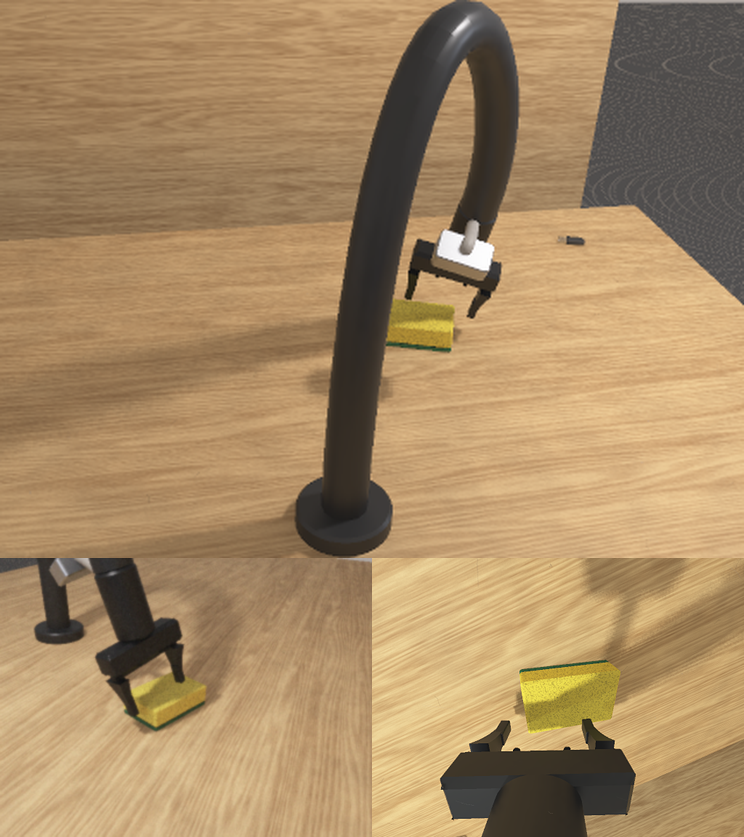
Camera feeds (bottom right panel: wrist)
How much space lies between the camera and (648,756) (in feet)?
1.044

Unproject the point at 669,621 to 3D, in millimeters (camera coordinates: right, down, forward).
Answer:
(118, -80, 179)

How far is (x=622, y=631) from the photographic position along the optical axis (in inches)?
6.84

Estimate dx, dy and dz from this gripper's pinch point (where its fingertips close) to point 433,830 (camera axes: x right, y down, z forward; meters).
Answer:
(-0.200, 0.198, 0.119)

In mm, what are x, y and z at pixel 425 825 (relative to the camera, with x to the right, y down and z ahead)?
(-216, 209, 276)

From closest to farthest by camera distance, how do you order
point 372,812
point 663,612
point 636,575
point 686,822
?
point 636,575
point 663,612
point 372,812
point 686,822

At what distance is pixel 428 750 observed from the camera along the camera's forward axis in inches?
7.82

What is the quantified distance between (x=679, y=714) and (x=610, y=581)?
0.230 m

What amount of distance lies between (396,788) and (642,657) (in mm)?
348

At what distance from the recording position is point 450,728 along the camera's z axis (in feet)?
0.620

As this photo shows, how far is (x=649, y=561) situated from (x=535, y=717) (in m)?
0.172

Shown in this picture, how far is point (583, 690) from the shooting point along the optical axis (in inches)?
6.45

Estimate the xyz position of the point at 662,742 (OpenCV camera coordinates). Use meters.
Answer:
(0.186, 0.080, 0.302)

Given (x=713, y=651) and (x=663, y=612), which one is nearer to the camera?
(x=663, y=612)

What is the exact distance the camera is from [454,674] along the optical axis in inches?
6.25

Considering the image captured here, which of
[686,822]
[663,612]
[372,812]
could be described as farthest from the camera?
[686,822]

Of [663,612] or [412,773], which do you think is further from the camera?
[412,773]

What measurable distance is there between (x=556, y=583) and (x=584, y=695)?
100mm

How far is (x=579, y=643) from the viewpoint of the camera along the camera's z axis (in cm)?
17.0

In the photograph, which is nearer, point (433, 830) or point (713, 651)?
point (713, 651)

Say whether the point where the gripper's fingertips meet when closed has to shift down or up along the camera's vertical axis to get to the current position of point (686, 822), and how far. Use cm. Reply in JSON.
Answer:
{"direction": "down", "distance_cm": 30.2}

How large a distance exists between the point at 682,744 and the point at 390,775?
1.485 feet

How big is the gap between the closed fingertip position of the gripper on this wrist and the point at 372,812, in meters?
0.283

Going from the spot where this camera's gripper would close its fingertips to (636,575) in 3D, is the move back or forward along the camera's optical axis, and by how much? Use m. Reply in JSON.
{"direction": "back", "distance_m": 0.021}

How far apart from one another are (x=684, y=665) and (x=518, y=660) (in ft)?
0.676

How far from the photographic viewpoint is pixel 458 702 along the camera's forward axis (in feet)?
0.572

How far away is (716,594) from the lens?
17.5 cm
